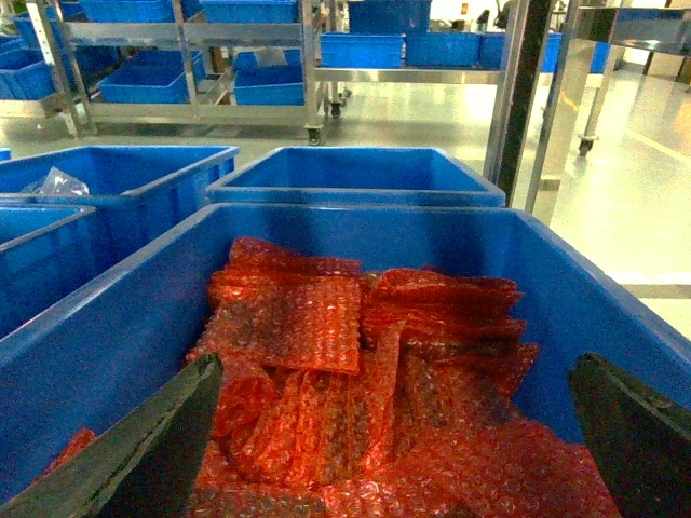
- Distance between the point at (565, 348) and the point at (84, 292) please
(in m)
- 0.331 metres
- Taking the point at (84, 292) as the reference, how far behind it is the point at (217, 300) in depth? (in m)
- 0.160 metres
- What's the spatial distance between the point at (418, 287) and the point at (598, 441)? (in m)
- 0.306 metres
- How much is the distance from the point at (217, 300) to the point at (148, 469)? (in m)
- 0.370 metres
